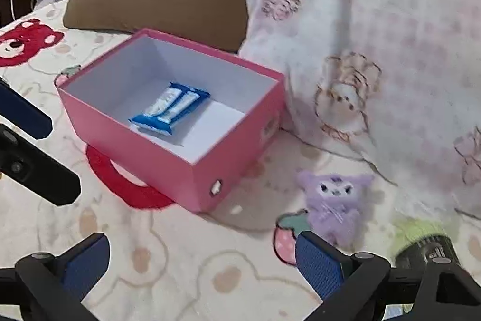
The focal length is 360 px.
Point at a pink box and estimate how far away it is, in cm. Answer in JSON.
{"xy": [204, 157], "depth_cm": 39.1}
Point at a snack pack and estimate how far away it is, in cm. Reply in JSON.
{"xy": [168, 109], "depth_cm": 57.8}
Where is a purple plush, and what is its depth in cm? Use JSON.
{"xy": [334, 204], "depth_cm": 41.2}
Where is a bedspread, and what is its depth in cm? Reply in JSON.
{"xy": [156, 257], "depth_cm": 42.3}
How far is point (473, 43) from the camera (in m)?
0.342
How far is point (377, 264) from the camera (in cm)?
8.8
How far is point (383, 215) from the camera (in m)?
0.428
